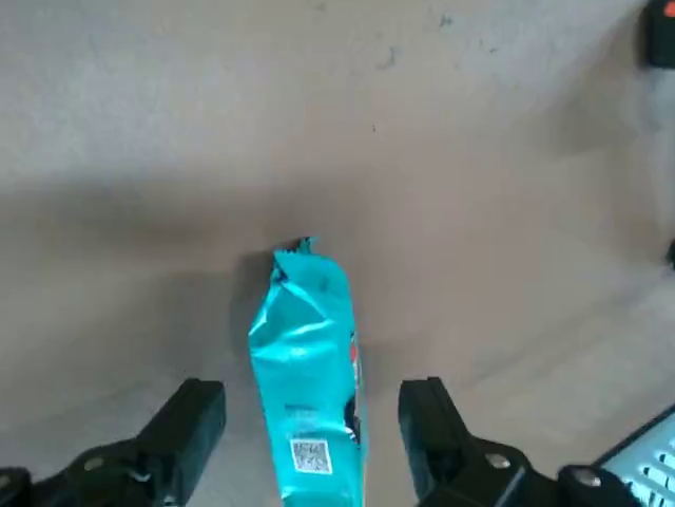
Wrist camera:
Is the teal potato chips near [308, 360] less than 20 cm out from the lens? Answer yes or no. yes
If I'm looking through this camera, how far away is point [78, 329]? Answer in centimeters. It's 16 cm away.
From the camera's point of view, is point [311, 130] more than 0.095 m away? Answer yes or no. yes
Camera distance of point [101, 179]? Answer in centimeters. The depth is 15 cm.
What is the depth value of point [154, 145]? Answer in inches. 6 in from the camera.
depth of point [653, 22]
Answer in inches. I'd say 9 in.
